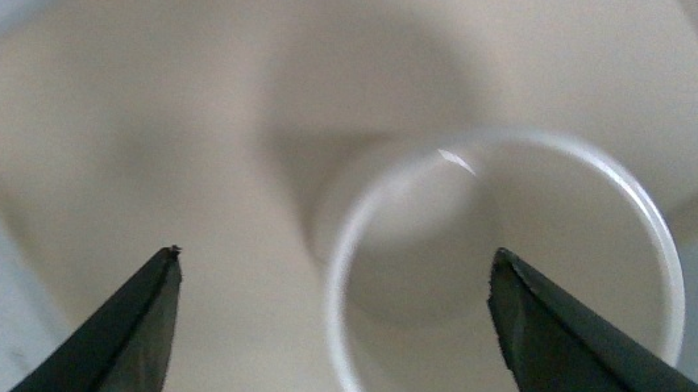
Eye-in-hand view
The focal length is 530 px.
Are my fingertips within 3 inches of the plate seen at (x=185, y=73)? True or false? False
